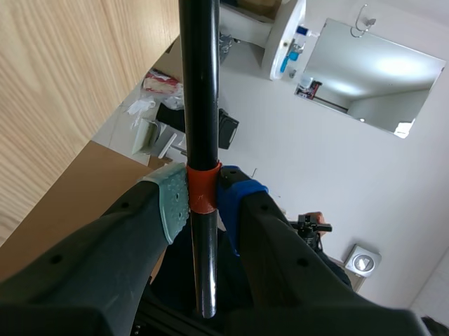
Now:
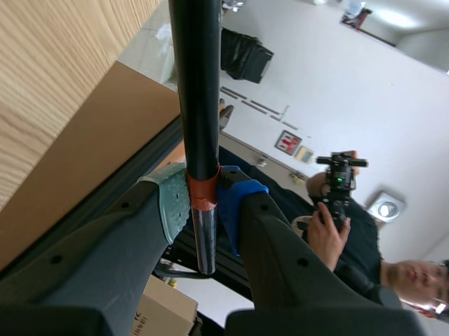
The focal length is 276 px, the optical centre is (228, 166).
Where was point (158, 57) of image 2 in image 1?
[130, 130]
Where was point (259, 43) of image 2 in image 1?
[225, 114]
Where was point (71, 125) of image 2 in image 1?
[37, 203]
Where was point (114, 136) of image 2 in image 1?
[81, 211]
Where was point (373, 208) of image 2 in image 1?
[350, 262]
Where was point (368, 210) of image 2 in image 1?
[345, 265]
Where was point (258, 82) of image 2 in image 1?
[227, 148]
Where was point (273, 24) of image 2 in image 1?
[237, 97]
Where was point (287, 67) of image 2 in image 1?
[253, 133]
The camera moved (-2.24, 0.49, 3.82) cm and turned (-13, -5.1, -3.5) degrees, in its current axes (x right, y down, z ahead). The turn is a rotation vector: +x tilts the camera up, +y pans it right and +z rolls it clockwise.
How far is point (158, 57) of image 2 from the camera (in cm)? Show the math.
Same point in image 1: (130, 130)
Lens distortion: small
With the camera's turn undone = (130, 130) rotated by (13, 5.1, 3.5) degrees = (156, 60)
Disparity in y = 60 - 57 = 3 px, too small to triangulate
Depth ≈ 173.4 cm
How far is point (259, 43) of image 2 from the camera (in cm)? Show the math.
Same point in image 1: (225, 114)
Lens distortion: small
With the camera's turn undone = (225, 114) rotated by (13, 5.1, 3.5) degrees = (256, 45)
Disparity in x = 256 - 259 = -3 px, too small to triangulate
Depth ≈ 190.6 cm
